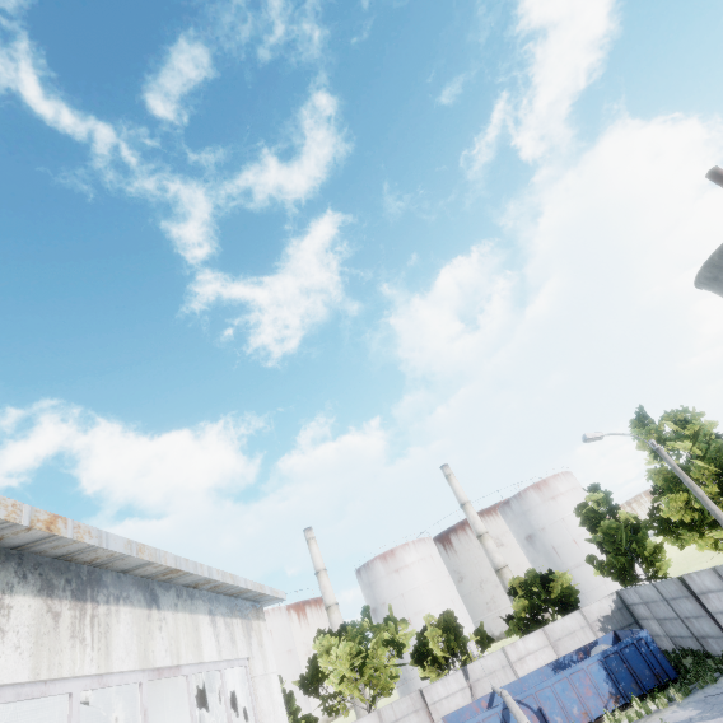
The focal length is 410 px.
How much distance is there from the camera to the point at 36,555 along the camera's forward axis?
3.64m

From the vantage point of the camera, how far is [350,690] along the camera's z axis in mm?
29436

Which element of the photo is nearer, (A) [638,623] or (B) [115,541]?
(B) [115,541]

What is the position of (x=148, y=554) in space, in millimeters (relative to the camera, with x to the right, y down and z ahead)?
(-2507, 2263, 4673)

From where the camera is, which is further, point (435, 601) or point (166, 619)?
point (435, 601)

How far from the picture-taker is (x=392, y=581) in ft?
187

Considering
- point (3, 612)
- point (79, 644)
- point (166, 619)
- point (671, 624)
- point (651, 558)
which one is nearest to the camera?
point (3, 612)

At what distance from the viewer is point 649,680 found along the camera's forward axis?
823 inches

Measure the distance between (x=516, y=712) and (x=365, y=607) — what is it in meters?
16.8

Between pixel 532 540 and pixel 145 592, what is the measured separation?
6631 centimetres

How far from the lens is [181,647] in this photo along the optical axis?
5321 mm

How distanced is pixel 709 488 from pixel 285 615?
5960cm

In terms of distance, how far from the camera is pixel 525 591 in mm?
32342

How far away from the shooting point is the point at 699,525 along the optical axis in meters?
19.3

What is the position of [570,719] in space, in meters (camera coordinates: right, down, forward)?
(10.12, 17.49, 20.35)

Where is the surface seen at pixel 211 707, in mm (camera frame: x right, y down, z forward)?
(-2964, 6803, 7915)

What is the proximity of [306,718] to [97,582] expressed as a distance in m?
36.7

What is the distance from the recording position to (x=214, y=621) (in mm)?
6496

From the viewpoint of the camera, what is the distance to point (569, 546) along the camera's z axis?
57.4 m

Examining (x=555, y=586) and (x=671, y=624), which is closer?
(x=671, y=624)

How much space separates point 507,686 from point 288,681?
42.3m

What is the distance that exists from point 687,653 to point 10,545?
32.9 meters

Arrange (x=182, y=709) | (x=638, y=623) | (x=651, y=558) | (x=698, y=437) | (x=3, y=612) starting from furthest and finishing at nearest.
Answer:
(x=651, y=558) → (x=638, y=623) → (x=698, y=437) → (x=182, y=709) → (x=3, y=612)
